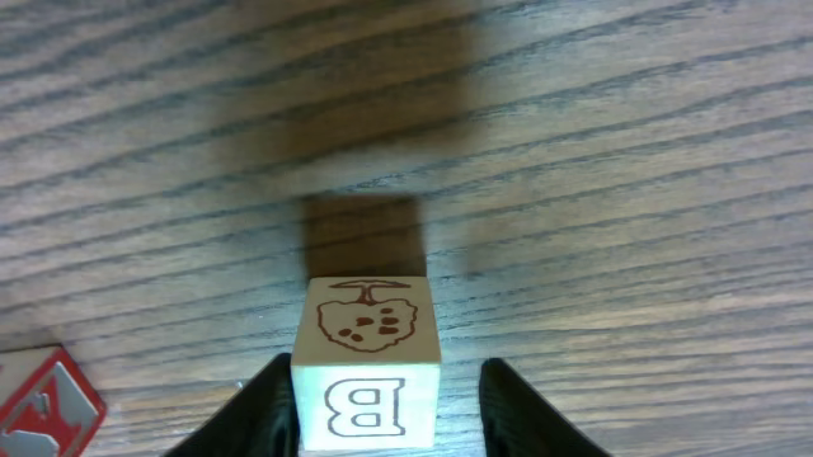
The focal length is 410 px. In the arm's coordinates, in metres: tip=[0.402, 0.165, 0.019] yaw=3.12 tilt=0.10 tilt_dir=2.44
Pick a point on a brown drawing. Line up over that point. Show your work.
Brown drawing: pixel (365, 324)
Going straight down, the gripper lands at: (402, 378)
Gap right in the picture ≈ -0.008 m
Gap up in the picture ≈ 0.015 m
Picture right, in the arm's axes = (cos(yaw), sin(yaw)) = (cos(3.12), sin(3.12)) = (-1.000, 0.022)
Picture up, in the arm's axes = (-sin(yaw), cos(yaw)) = (-0.022, -1.000)
Move = gap right × picture right + gap up × picture up = -0.008 × (-1.000, 0.022) + 0.015 × (-0.022, -1.000) = (0.008, -0.015) m
New position = tip + move = (0.402, 0.165) + (0.008, -0.015) = (0.410, 0.150) m
Length of the move = √(0.008² + (-0.015)²) = 0.017 m
Lined up before the move (within 0.02 m)? 0.017 < 0.02, so yes
